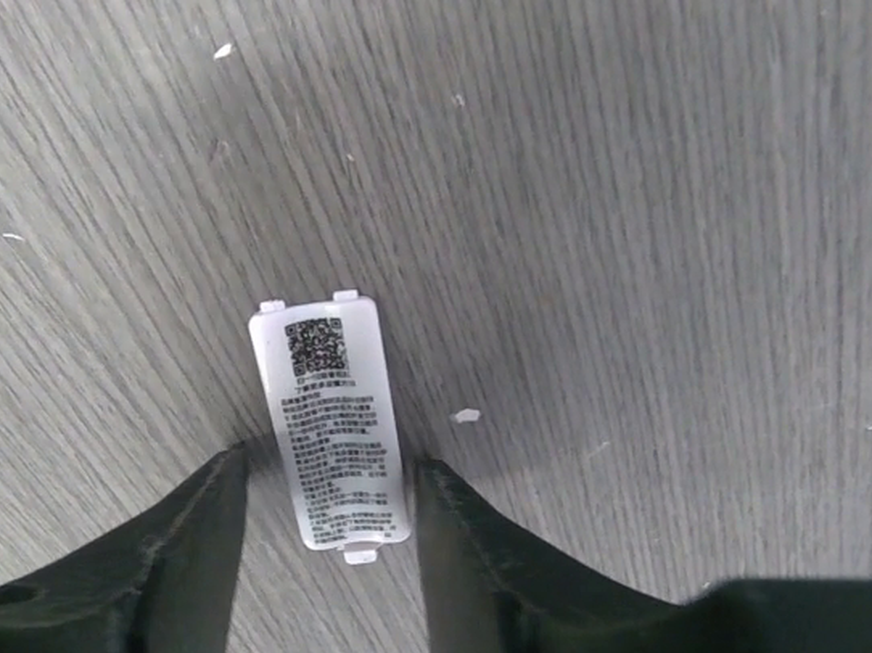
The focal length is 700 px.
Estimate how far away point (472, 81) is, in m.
0.107
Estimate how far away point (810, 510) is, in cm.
15.7
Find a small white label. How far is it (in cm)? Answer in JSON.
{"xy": [316, 341], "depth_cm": 13.3}
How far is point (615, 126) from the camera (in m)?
0.111
